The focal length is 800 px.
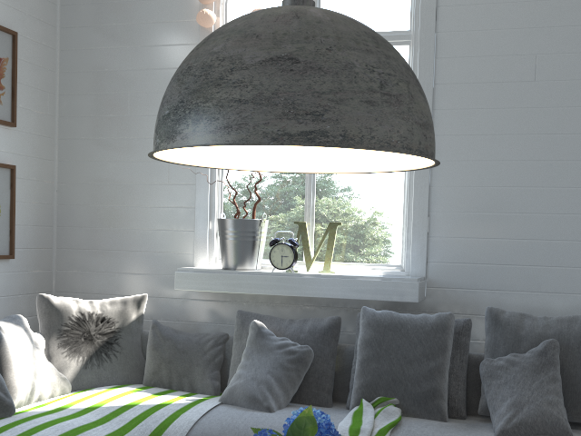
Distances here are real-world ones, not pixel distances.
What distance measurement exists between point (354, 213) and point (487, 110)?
3.21 ft

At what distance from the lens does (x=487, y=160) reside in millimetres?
4664

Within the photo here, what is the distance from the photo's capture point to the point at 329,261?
15.8 feet

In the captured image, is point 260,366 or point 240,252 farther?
point 240,252

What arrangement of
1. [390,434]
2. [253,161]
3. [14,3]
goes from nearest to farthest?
1. [253,161]
2. [390,434]
3. [14,3]

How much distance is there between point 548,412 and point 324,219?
6.08ft

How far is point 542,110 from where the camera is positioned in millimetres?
4586

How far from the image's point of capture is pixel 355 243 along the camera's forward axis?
4.94m

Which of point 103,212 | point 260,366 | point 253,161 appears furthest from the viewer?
point 103,212

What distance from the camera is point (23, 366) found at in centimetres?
398

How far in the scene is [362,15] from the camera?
498 cm

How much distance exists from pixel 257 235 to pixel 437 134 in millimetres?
1211

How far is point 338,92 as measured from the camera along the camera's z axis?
4.68ft

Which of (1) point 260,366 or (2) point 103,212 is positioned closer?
(1) point 260,366

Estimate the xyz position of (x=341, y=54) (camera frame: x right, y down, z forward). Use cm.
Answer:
(9, -29, 146)

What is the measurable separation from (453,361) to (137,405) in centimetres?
166

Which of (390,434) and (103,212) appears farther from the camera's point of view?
(103,212)

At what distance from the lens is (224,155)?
1930mm

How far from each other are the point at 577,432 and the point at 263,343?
1655 mm

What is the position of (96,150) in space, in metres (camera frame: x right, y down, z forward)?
(-1.29, -0.45, 5.39)

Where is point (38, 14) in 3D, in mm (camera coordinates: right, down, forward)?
(-1626, -1310, 5286)

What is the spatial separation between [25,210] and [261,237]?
1.56m

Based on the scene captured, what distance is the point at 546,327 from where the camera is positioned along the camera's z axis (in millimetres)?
4126
